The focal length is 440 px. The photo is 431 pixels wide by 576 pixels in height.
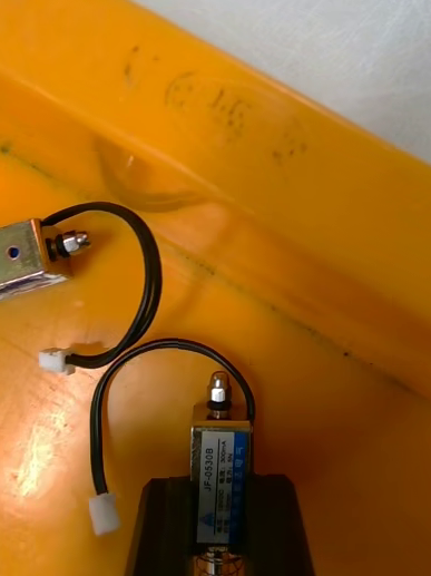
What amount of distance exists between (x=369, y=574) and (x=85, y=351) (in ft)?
0.301

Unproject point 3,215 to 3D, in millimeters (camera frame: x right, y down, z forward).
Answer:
(-57, -19, 117)

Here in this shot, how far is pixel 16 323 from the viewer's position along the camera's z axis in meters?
0.116

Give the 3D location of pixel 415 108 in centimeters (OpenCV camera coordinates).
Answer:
(5.4, -4.8, 11.6)

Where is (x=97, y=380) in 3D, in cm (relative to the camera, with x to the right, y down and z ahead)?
(-3.1, 2.4, 11.4)

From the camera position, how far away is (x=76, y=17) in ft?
0.164

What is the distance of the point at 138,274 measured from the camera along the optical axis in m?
0.115

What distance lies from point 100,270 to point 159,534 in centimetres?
6.4

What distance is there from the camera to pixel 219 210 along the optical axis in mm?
52

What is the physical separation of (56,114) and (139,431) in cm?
8.4

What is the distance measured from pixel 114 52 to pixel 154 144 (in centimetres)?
1.2

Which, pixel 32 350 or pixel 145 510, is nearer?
pixel 145 510

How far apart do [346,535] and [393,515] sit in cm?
1.3

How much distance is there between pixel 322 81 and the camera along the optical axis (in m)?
0.118

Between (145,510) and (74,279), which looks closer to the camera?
(145,510)

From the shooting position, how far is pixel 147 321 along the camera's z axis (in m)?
0.089

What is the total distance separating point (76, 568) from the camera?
0.113 meters

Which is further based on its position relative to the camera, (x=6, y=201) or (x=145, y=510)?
(x=6, y=201)

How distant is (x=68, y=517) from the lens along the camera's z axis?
11.3 cm

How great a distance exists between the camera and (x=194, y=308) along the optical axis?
114 mm

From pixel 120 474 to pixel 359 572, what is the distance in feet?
0.214
